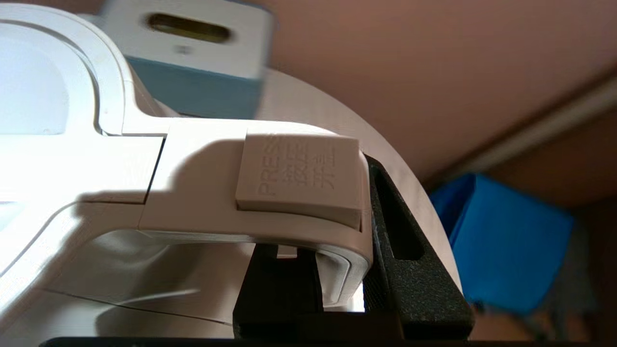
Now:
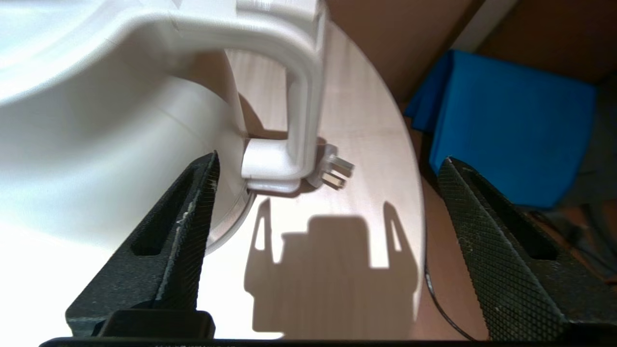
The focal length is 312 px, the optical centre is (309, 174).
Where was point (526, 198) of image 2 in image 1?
[511, 302]
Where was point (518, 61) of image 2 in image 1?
[517, 186]
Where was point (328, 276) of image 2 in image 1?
out of view
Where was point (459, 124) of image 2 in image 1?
[470, 237]
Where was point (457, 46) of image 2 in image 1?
[472, 165]
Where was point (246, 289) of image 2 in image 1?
out of view
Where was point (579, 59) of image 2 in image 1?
[562, 194]
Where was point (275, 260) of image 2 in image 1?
out of view
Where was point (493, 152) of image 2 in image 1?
[492, 261]
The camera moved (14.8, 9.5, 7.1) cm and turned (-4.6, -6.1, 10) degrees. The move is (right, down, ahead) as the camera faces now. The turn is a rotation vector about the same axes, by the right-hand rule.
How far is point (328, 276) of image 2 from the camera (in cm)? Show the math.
In image 1: out of view, so can't triangulate
Depth: about 23.6 cm
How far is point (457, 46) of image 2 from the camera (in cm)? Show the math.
In image 1: (472, 165)
Lens distortion: small
Without the rotation = (472, 165) rotated by (4.6, 6.1, -10) degrees = (512, 105)
Disparity in y = 105 - 46 = 59 px
Pixels from centre = 105 - 174 = -69 px
Depth = (focal length * move down - pixels from centre * move ahead) / disparity = (312 * 9.5 - (-69) * 7.1) / 59 = (2964 - (-489.9)) / 59 = 3453.9 / 59 = 58.5 cm
